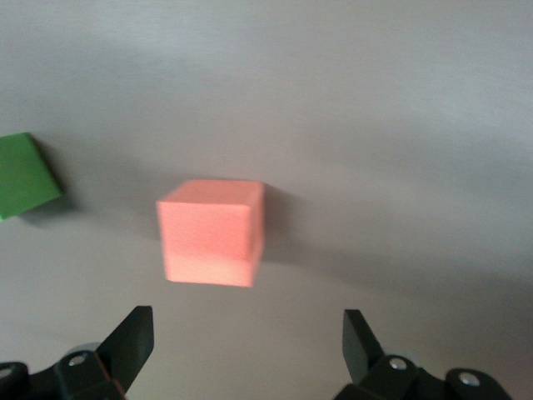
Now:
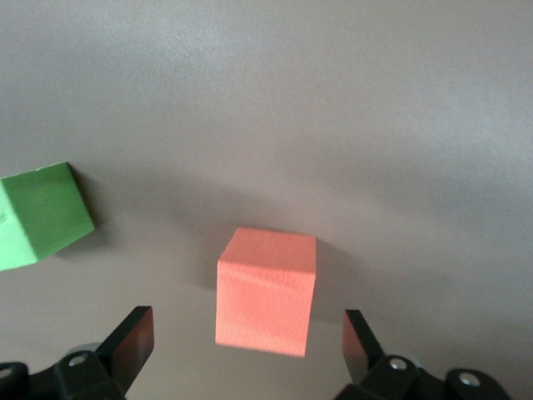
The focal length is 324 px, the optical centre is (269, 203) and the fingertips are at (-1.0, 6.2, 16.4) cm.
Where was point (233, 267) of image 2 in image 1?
[175, 206]
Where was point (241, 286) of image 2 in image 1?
[183, 222]
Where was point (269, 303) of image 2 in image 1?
[210, 235]
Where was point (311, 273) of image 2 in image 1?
[247, 206]
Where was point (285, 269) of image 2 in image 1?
[222, 205]
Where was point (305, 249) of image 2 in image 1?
[248, 190]
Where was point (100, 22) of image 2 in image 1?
out of view
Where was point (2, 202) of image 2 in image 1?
out of view
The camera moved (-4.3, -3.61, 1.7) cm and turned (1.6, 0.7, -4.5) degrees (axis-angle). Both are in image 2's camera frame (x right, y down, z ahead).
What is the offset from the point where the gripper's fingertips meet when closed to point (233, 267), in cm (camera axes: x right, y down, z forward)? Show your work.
In image 1: (175, 206)
Lens distortion: small
Corrected for the turn = (175, 206) rotated by (-1.6, -0.7, 4.5) degrees = (170, 207)
Disparity in x = 170 - 233 = -63 px
Pixels from centre = 170 - 269 = -99 px
Depth = (focal length * move right - pixels from centre * move ahead) / disparity = (324 * (-4.3) - (-99) * 1.7) / (-63) = (-1393.2 - (-168.3)) / (-63) = -1224.9 / (-63) = 19.4 cm
Right of the camera = (x - centre x) * depth / focal length = (233 - 269) * 19.4 / 324 = -2.2 cm
Down from the camera = (y - centre y) * depth / focal length = (267 - 203) * 19.4 / 324 = 3.8 cm
Offset = (right, down, depth) - fingertips = (-2.2, 3.8, 19.4) - (-1.0, 6.2, 16.4) = (-1.2, -2.4, 3.0) cm
Between the fingers? no
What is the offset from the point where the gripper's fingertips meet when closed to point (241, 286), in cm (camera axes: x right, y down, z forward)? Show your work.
In image 1: (183, 222)
Lens distortion: small
Corrected for the turn = (183, 222) rotated by (-1.6, -0.7, 4.5) degrees = (177, 224)
Disparity in x = 177 - 241 = -64 px
Pixels from centre = 177 - 269 = -92 px
Depth = (focal length * move right - pixels from centre * move ahead) / disparity = (324 * (-4.3) - (-92) * 1.7) / (-64) = (-1393.2 - (-156.4)) / (-64) = -1236.8 / (-64) = 19.3 cm
Right of the camera = (x - centre x) * depth / focal length = (241 - 269) * 19.3 / 324 = -1.7 cm
Down from the camera = (y - centre y) * depth / focal length = (286 - 203) * 19.3 / 324 = 4.9 cm
Offset = (right, down, depth) - fingertips = (-1.7, 4.9, 19.3) - (-1.0, 6.2, 16.4) = (-0.7, -1.3, 2.9) cm
Between the fingers? no
